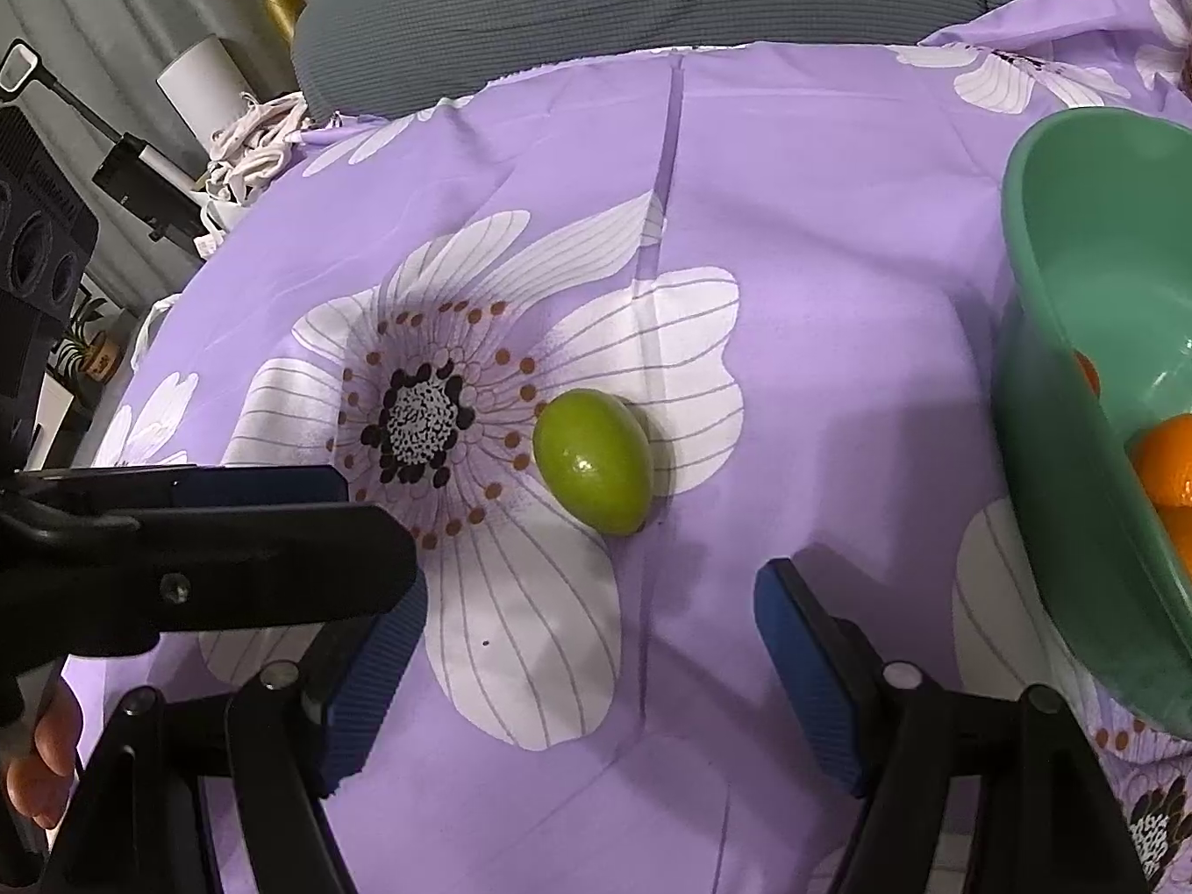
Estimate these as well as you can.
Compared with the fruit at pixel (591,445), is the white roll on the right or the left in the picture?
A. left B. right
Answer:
A
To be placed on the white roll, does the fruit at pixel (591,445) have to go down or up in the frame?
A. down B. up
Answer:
B
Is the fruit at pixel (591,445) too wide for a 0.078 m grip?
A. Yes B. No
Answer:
B
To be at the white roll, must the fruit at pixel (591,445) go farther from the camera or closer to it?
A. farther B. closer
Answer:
A
